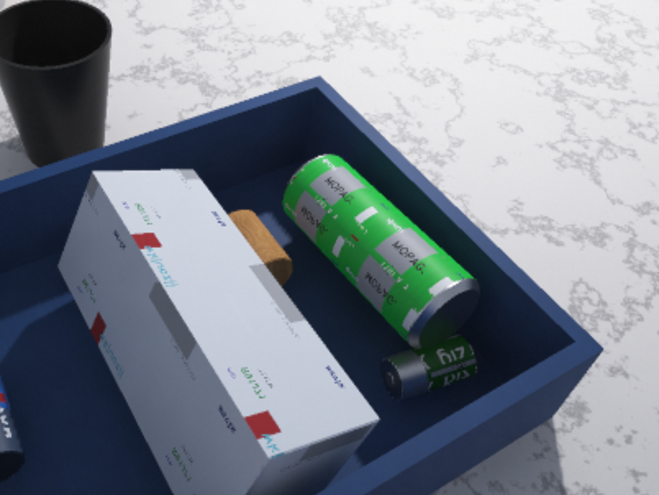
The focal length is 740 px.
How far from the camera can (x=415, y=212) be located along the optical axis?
48.5cm

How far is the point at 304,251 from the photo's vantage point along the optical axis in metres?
0.518

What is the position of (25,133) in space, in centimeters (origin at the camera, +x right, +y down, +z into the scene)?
(-22.0, -8.2, 50.5)

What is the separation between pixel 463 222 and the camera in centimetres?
45.8

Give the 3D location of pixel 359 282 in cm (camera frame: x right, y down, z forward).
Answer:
(1.7, 2.0, 45.1)

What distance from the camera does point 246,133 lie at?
514 mm

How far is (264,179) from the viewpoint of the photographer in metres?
0.558

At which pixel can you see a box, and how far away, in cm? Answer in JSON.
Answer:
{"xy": [209, 353], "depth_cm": 34.4}

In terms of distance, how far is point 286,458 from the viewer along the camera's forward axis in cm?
32.8

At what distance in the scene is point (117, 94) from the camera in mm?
602

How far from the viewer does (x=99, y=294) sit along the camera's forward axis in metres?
0.409

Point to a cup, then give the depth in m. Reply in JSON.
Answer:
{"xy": [56, 94], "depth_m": 0.467}
